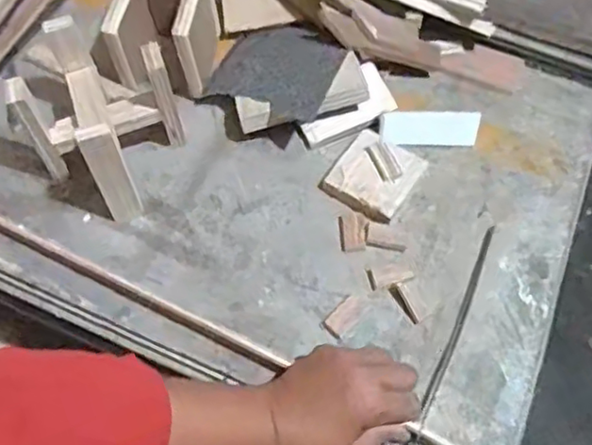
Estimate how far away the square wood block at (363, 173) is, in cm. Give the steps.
Endpoints: (340, 155), (407, 196)
Real size ≈ 7.4 cm
Size in the image = sqrt((407 - 340)^2 + (196 - 155)^2) = 79 px
Focal length ≈ 620 px
Distance from the camera = focal length * real size / size in the image = 620 * 7.4 / 79 = 58.1 cm
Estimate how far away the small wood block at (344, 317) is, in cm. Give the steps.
Endpoints: (363, 297), (329, 333)
Real size ≈ 4.1 cm
Size in the image = sqrt((363 - 329)^2 + (333 - 297)^2) = 50 px
Distance from the camera = focal length * real size / size in the image = 620 * 4.1 / 50 = 50.8 cm
